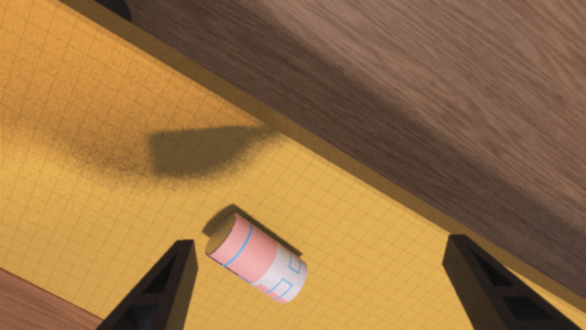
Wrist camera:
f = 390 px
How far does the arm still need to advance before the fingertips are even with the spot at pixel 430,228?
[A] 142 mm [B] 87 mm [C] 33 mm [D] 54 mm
B
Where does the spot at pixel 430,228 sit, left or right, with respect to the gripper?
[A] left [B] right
B
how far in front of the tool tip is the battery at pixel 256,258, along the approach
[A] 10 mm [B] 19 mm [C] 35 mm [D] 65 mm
D
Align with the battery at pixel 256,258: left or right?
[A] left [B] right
A
